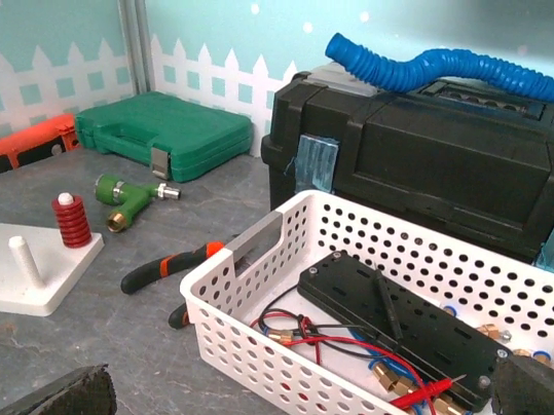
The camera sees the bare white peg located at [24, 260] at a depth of 35 cm.
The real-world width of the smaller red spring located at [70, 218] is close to 3 cm.
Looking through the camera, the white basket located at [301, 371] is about 26 cm away.
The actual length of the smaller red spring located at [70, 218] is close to 6 cm.
